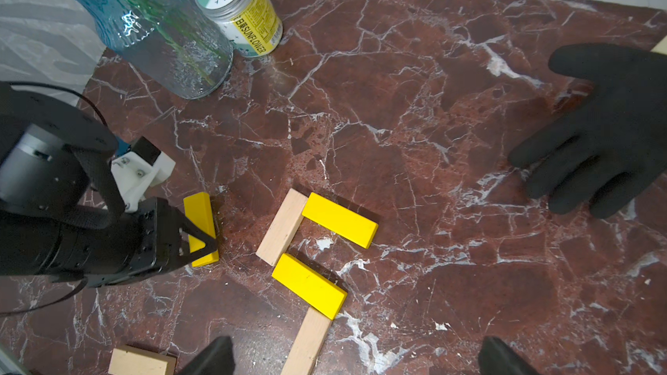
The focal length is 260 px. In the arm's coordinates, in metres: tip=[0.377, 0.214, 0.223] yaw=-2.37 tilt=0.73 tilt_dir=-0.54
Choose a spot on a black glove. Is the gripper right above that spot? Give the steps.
Black glove: at (621, 125)
Where the gripper would land: (400, 292)
Gap right in the picture ≈ 0.221 m
Gap up in the picture ≈ 0.153 m
Picture right, in the arm's axes = (cos(yaw), sin(yaw)) = (cos(-2.37), sin(-2.37)) = (-0.717, -0.697)
Picture up, in the arm's axes = (-sin(yaw), cos(yaw)) = (0.697, -0.717)
Move = gap right * picture right + gap up * picture up = 0.221 * (-0.717, -0.697) + 0.153 * (0.697, -0.717) = (-0.052, -0.264) m
Goal = tip + move = (0.377, 0.214) + (-0.052, -0.264) = (0.325, -0.050) m
Distance to move = sqrt((-0.052)^2 + (-0.264)^2) = 0.269 m
Lined up (within 0.02 m)? 0.269 >= 0.02, so no
